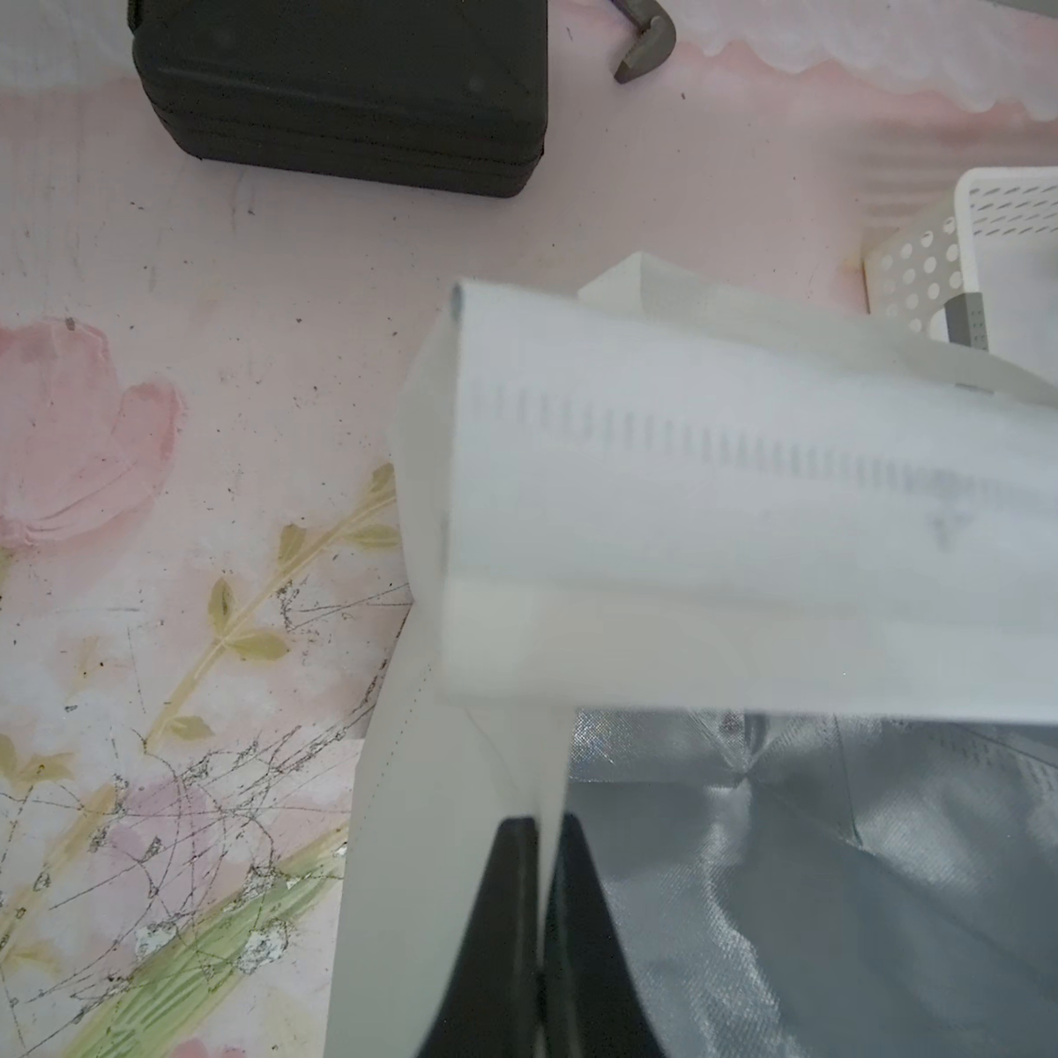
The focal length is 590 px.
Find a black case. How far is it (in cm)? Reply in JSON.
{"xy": [373, 90], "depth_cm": 27.4}
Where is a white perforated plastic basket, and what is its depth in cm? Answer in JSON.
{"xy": [1008, 240], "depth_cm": 40.5}
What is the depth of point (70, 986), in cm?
28.5
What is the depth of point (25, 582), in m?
0.288
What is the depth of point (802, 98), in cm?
40.4
